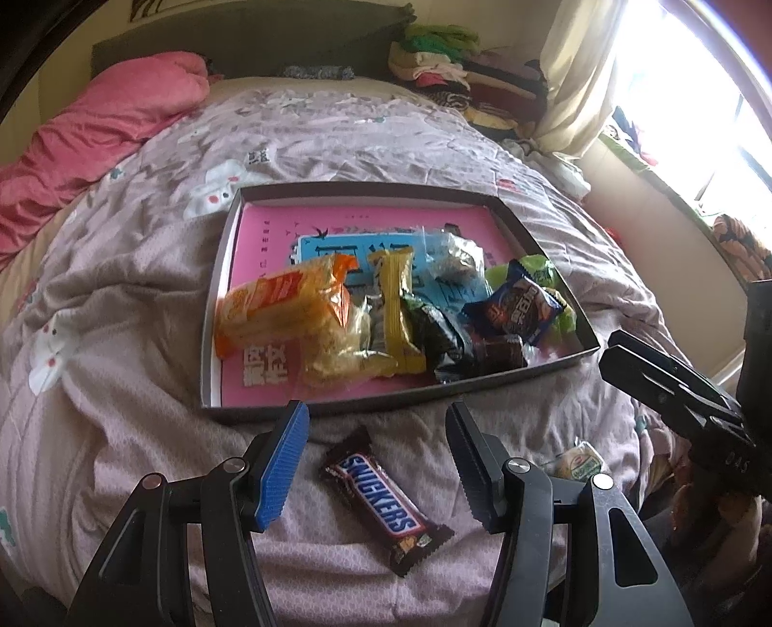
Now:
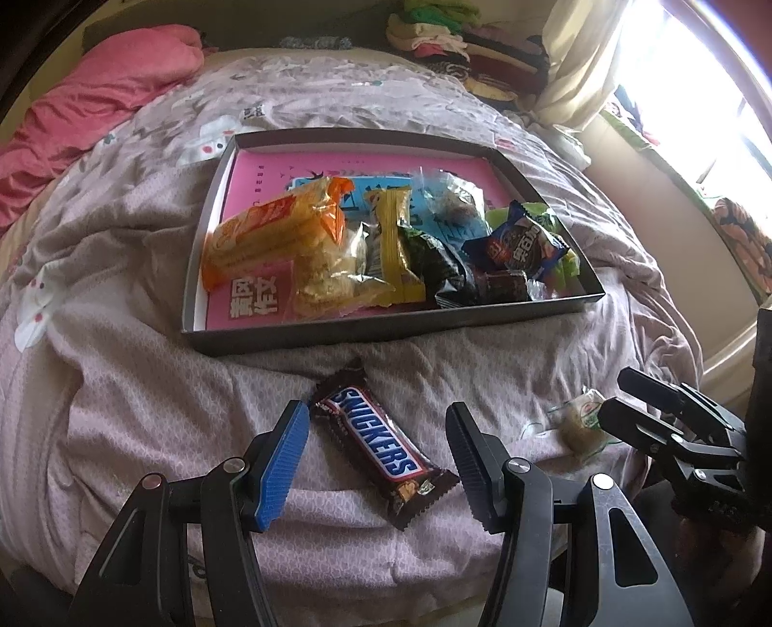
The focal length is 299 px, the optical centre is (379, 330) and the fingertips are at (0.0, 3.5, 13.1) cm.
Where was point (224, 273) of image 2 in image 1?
[236, 343]
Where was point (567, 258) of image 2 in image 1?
[563, 314]
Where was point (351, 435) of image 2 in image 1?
[358, 497]
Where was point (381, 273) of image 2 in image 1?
[384, 346]
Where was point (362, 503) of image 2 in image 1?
[367, 554]
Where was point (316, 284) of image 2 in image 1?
[324, 360]
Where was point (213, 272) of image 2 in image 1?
[226, 342]
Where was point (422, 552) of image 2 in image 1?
[420, 593]
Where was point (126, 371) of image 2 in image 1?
[147, 432]
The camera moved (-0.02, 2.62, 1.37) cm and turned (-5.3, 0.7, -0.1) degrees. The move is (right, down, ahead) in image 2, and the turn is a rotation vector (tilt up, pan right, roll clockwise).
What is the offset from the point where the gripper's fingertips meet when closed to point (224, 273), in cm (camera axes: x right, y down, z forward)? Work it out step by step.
Match in image 1: (236, 343)
Lens distortion: too large to triangulate
Estimated depth ≈ 15.9 cm
Right of the camera ≈ -9.3 cm
Down from the camera ≈ -3.4 cm
From the fingertips = (right, down, depth) - fingertips = (-9.3, -3.4, 15.9) - (0.0, 3.5, 13.1) = (-9.3, -6.9, 2.8) cm
Would the fingertips close on that exact spot? no
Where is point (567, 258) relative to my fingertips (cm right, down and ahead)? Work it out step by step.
Match in image 1: (563, 314)
Lens distortion: too large to triangulate
Estimated depth ≈ 20.9 cm
Right of the camera ≈ 15.7 cm
Down from the camera ≈ -6.1 cm
From the fingertips = (right, down, depth) - fingertips = (15.7, -6.1, 20.9) - (0.0, 3.5, 13.1) = (15.7, -9.6, 7.8) cm
Would the fingertips close on that exact spot? no
